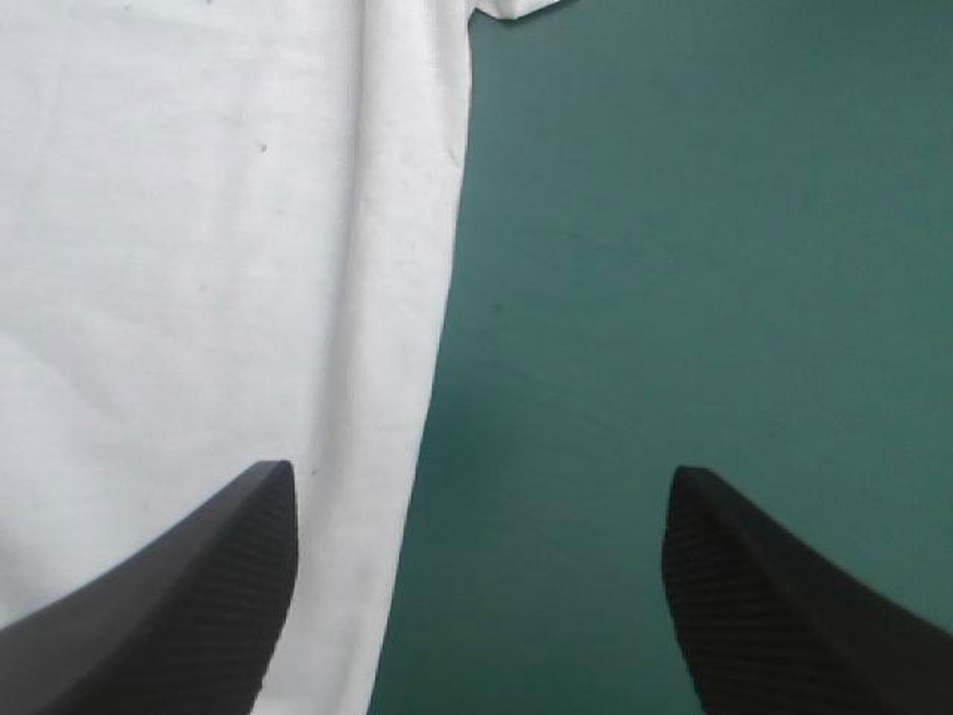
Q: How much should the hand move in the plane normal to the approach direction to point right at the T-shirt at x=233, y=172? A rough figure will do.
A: 0.08 m to the left, 0.03 m up
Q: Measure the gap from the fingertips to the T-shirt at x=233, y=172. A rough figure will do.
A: roughly 0.18 m
